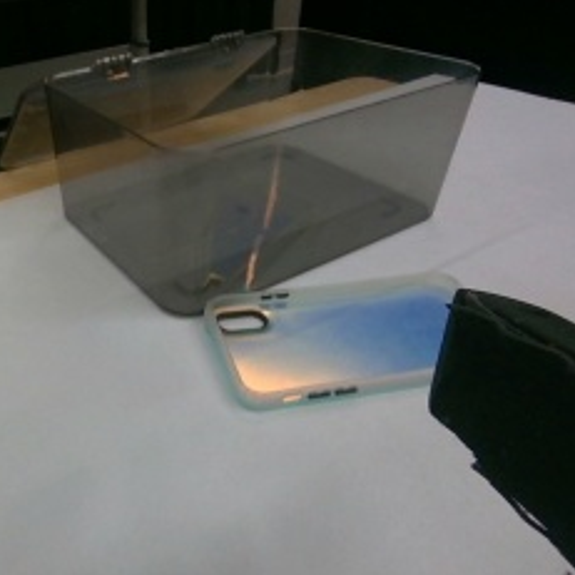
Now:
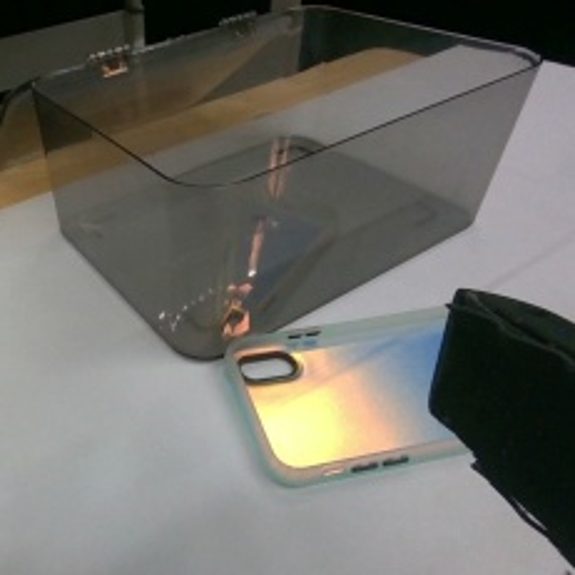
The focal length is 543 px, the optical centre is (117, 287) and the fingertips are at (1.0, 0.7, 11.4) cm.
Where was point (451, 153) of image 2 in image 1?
[409, 155]
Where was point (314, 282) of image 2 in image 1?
[287, 259]
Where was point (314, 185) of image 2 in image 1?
[294, 183]
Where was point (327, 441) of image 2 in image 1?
[288, 376]
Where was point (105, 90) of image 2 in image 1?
[110, 97]
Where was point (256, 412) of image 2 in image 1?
[229, 354]
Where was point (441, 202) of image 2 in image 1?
[405, 200]
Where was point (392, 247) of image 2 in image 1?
[357, 230]
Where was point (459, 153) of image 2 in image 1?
[416, 154]
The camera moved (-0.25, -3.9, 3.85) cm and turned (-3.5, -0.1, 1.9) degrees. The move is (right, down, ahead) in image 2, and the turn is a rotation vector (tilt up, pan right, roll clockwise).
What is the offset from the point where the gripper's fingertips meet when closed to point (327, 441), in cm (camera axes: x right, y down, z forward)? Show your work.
Match in image 1: (288, 376)
Lens distortion: small
Corrected for the turn = (288, 376) rotated by (3.5, 0.1, -1.9) degrees = (290, 337)
Shift in y = 337 − 441 = -104 px
Pixels from centre = 337 − 287 = 50 px
Depth = (focal length × move down − pixels from centre × move ahead) / shift = (543 × (-3.9) − 50 × 3.85) / (-104) = (-2117.7 − 192.5) / (-104) = -2310.2 / (-104) = 22.2 cm
Right of the camera ≈ 8.7 cm
Down from the camera ≈ 6.4 cm
From the fingertips = (right, down, depth) − fingertips = (8.7, 6.4, 22.2) − (1.0, 0.7, 11.4) = (7.7, 5.7, 10.8) cm
Between the fingers? no
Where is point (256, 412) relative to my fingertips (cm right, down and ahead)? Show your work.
Match in image 1: (229, 354)
Lens distortion: small
Corrected for the turn = (229, 354) rotated by (3.5, 0.1, -1.9) degrees = (231, 317)
Shift in y = 317 − 412 = -95 px
Pixels from centre = 317 − 287 = 30 px
Depth = (focal length × move down − pixels from centre × move ahead) / shift = (543 × (-3.9) − 30 × 3.85) / (-95) = (-2117.7 − 115.5) / (-95) = -2233.2 / (-95) = 23.5 cm
Right of the camera = (x − centre x) × depth / focal length = (256 − 117) × 23.5 / 543 = 6.0 cm
Down from the camera = (y − centre y) × depth / focal length = (412 − 287) × 23.5 / 543 = 5.4 cm
From the fingertips = (right, down, depth) − fingertips = (6.0, 5.4, 23.5) − (1.0, 0.7, 11.4) = (5.0, 4.7, 12.1) cm
Between the fingers? no
